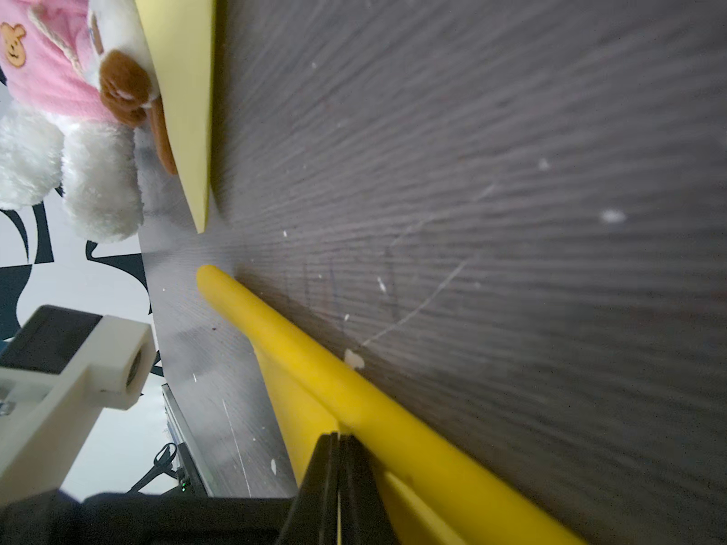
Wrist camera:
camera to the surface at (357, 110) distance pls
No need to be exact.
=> 0.07 metres
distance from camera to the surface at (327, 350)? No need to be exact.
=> 0.10 metres
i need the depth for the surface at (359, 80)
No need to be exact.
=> 0.07 metres
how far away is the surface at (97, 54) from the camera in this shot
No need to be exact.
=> 0.18 metres
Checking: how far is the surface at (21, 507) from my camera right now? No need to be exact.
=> 0.07 metres
